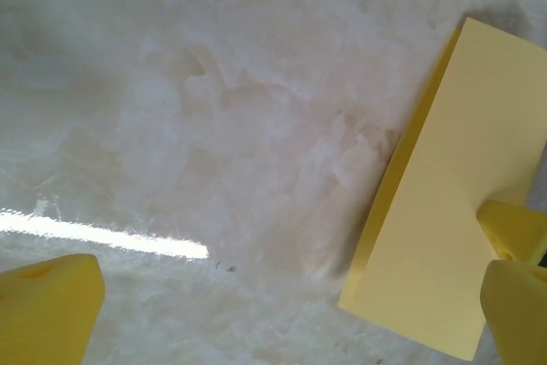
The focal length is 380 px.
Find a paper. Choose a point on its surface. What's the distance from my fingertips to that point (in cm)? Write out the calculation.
Where the fingertips would meet: at (292, 276), depth ≈ 9.4 cm
Paper: at (472, 142), depth ≈ 23.4 cm
Forward = object depth − fingertip depth = 23.4 − 9.4 = 14.0 cm
Right of the fingertips ≈ 11.2 cm
Down from the fingertips ≈ -3.1 cm
Straight-line distance = √(forward² + right² + down²) = √(14.0² + 11.2² + (-3.1)²) = 18.2 cm
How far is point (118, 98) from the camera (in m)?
0.14
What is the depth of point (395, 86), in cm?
22.4
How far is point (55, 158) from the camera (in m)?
0.14
